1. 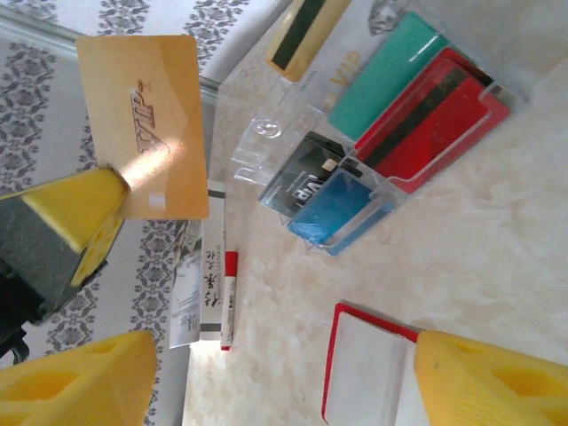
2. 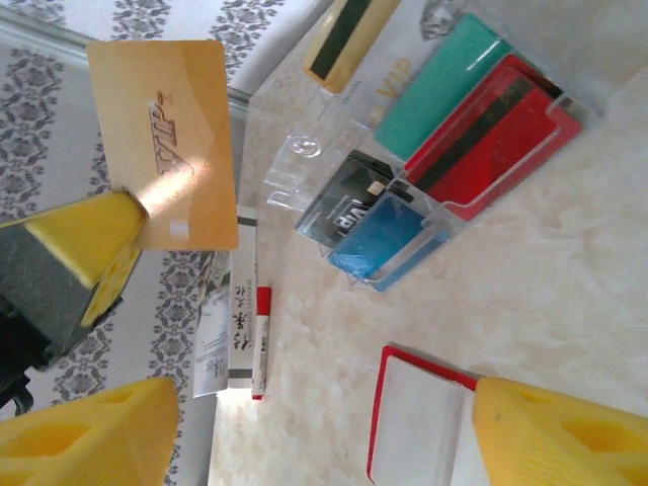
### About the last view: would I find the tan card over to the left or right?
Left

